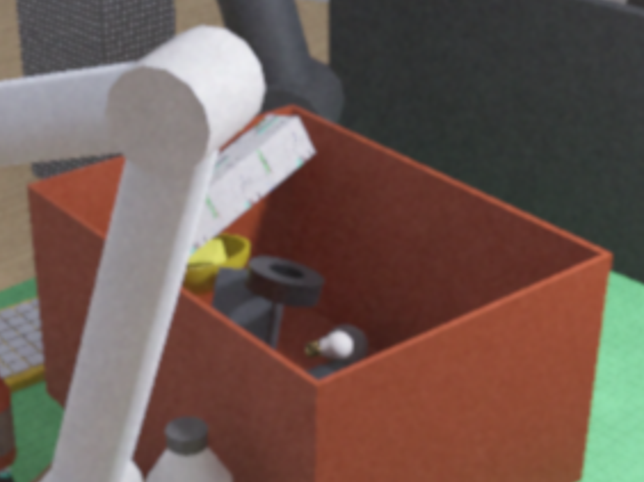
Report the depth value at the surface at (512,414). Answer in m. Answer: About 1.053m.
What's the range from the camera to the surface at (17,332) in m? Answer: Roughly 1.330m.
As seen in the photo, which lies farther from the camera: the surface at (583,300) or the surface at (334,179)? Answer: My answer is the surface at (334,179).
What's the distance between the surface at (334,179) and the surface at (85,309) in m? Answer: About 0.298m apart.
